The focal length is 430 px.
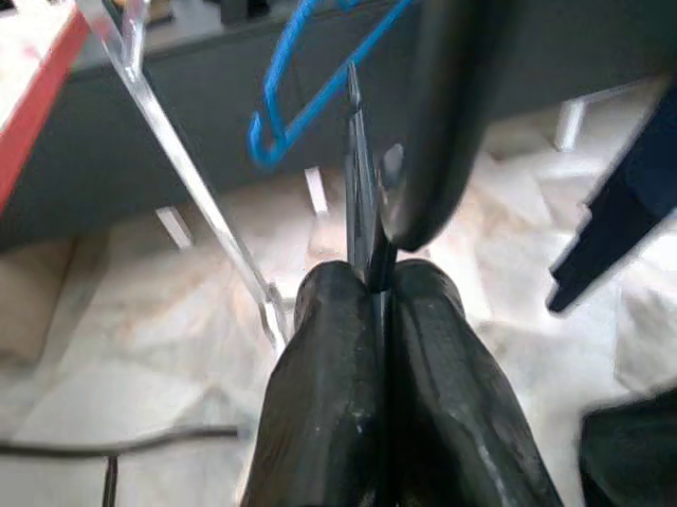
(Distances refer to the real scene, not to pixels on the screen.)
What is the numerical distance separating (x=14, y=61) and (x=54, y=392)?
82.5 cm

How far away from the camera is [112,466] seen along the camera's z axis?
685 millimetres

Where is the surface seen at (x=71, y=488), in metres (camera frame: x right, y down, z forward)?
(-0.498, 0.431, 0.781)

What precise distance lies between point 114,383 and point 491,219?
0.947 m

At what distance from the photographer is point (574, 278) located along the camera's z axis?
63.8cm

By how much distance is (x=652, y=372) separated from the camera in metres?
0.785

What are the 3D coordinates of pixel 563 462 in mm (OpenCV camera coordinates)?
(368, 351, 716)

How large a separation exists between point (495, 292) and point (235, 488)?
2.106ft

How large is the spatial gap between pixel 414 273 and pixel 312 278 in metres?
0.020

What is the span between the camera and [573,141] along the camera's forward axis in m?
1.190

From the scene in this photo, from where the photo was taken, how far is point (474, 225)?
3.509ft

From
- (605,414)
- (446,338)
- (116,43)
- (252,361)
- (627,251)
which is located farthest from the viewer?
(252,361)

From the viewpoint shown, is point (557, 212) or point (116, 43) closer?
point (116, 43)

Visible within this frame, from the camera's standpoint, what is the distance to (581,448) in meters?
0.722

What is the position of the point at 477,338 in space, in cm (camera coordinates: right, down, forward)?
(2.2, 1.4, 6.9)

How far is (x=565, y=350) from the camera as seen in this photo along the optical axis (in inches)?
32.73

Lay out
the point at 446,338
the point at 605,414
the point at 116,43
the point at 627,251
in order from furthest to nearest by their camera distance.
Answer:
the point at 605,414 → the point at 627,251 → the point at 116,43 → the point at 446,338

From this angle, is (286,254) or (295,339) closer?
(295,339)

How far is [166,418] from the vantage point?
0.841 meters

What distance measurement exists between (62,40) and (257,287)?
33.1 cm

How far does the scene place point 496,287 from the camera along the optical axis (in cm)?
94.0

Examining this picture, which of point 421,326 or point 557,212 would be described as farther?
point 557,212

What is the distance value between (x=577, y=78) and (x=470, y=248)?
44.1 cm
